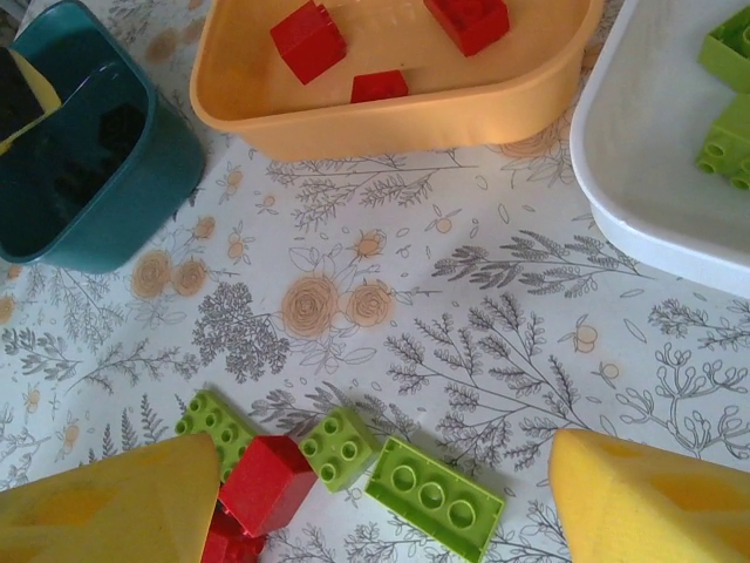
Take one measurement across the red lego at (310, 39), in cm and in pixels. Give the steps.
Real size ≈ 4.3 cm
Endpoints: (283, 59), (334, 23)
Size in the image = √((334 - 283)² + (59 - 23)²) = 62 px
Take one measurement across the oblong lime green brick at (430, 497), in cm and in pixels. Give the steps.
Real size ≈ 6.3 cm
Endpoints: (376, 465), (492, 534)
Size in the image = √((492 - 376)² + (534 - 465)²) = 135 px
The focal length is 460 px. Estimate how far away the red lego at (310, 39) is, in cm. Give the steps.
Distance = focal length · real size / size in the image = 460 · 4.3 / 62 = 31.9 cm
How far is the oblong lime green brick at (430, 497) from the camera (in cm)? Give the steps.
Distance = focal length · real size / size in the image = 460 · 6.3 / 135 = 21.5 cm
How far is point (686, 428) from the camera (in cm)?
20.1
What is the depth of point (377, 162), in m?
0.304
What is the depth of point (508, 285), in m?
0.249
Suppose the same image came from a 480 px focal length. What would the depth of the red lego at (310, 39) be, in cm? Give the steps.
Distance = focal length · real size / size in the image = 480 · 4.3 / 62 = 33.3 cm
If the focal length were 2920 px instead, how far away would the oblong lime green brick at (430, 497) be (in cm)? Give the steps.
Distance = focal length · real size / size in the image = 2920 · 6.3 / 135 = 136.3 cm
